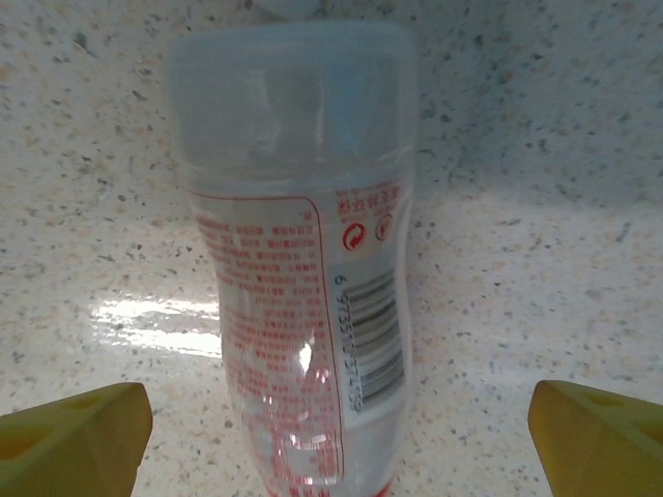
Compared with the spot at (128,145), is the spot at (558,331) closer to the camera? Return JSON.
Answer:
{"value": false}
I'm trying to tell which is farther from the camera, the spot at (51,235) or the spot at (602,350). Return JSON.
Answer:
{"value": "spot at (602,350)"}
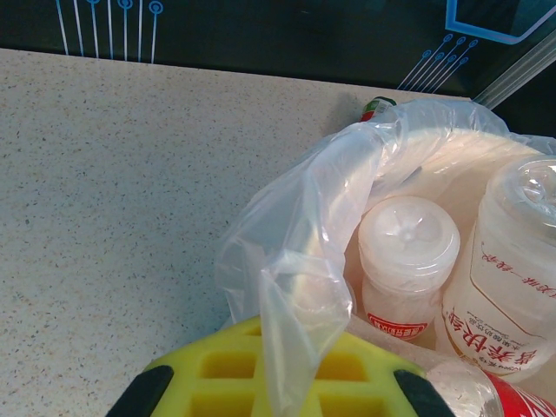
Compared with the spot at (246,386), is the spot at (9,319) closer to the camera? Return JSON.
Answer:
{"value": false}
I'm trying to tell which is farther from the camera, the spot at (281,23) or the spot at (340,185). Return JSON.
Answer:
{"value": "spot at (281,23)"}
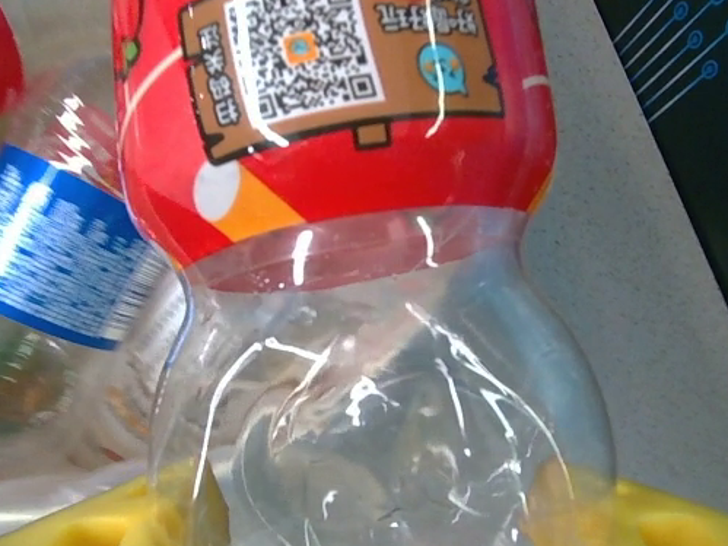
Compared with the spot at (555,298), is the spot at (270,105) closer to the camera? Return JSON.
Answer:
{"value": true}
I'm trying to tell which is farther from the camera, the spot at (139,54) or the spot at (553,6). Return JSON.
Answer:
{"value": "spot at (553,6)"}
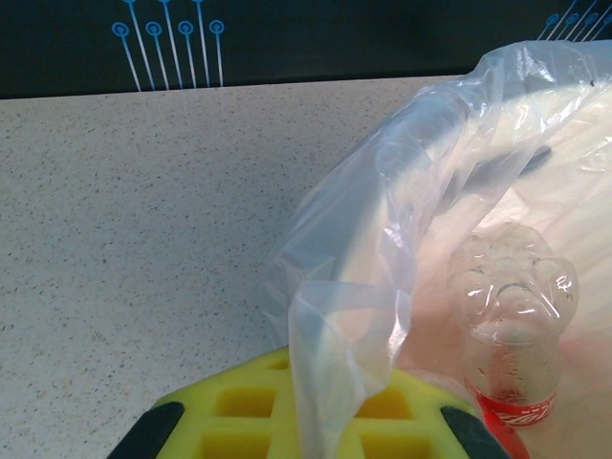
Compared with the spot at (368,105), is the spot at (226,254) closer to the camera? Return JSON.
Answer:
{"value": true}
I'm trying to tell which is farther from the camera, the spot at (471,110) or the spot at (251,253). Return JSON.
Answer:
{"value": "spot at (251,253)"}
